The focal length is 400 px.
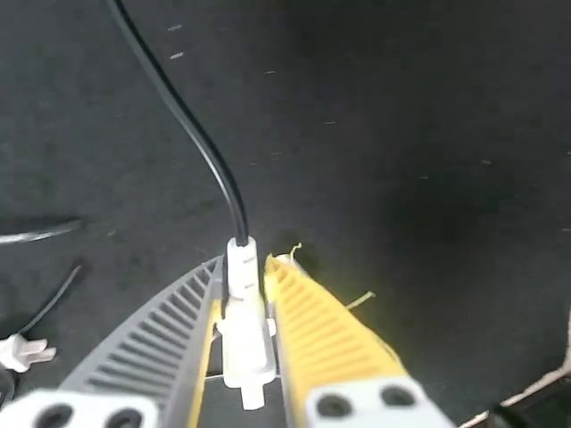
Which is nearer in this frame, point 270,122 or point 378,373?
point 378,373

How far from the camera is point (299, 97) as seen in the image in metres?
0.20

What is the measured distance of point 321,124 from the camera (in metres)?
0.20

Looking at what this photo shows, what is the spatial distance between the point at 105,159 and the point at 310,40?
0.388 ft

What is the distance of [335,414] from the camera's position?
76 mm

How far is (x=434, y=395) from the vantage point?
25.5 cm

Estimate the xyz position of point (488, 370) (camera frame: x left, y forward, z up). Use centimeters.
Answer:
(-13.0, 24.8, -9.9)

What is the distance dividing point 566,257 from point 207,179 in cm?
20.1

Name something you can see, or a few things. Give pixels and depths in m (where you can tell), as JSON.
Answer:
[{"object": "white plug", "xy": [245, 322]}, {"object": "black table", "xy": [419, 117], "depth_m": 0.202}]

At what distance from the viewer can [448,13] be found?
7.37 inches

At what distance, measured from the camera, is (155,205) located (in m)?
0.22

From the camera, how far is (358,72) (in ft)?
0.64

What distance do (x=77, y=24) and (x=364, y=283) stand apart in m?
0.20

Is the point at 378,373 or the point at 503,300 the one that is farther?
the point at 503,300

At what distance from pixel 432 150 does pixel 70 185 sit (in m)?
0.19

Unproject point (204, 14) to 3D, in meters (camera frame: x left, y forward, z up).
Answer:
(0.033, 0.188, 0.089)

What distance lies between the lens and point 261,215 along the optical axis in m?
0.22
